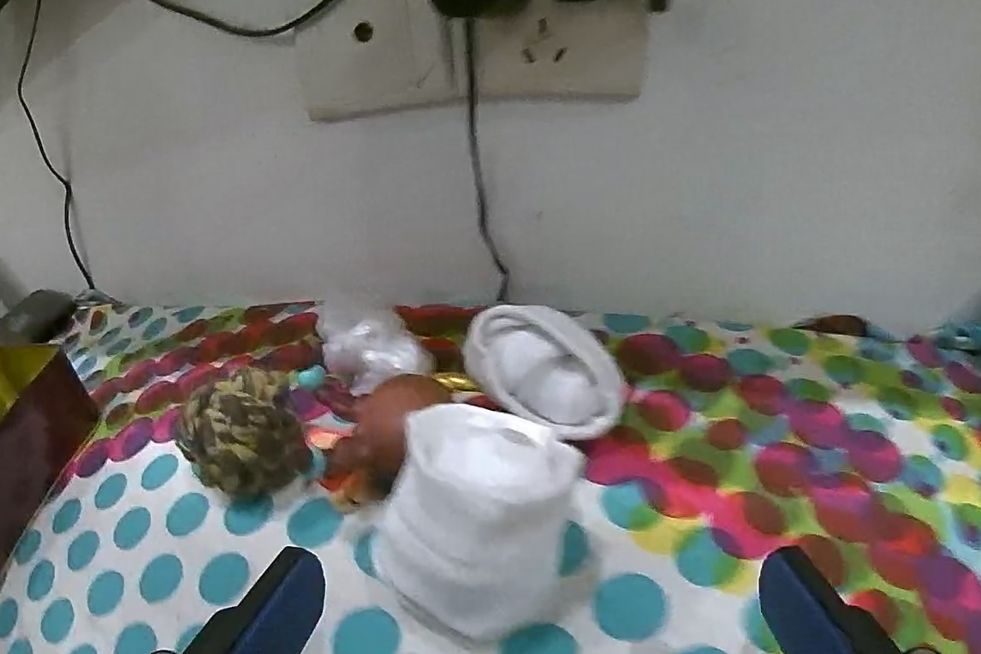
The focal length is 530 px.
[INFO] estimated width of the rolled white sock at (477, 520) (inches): 1.9
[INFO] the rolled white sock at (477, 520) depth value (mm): 119
